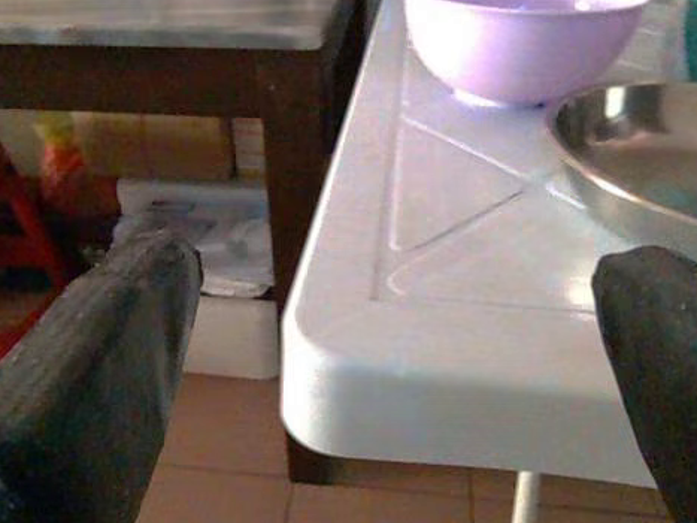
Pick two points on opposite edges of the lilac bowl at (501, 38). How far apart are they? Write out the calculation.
True span: about 12.2 cm
Endpoints: (411, 38), (629, 38)
Apparent span = 629 - 411 = 218 px
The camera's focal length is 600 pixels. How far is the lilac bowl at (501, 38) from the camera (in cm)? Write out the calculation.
Depth = focal length * true span / apparent span = 600 * 12.2 / 218 = 33.6 cm
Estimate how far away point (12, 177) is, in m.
1.027
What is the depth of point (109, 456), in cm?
6.8
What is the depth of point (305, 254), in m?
0.233
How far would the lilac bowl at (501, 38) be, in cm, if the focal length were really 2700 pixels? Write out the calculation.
Depth = focal length * true span / apparent span = 2700 * 12.2 / 218 = 151.1 cm
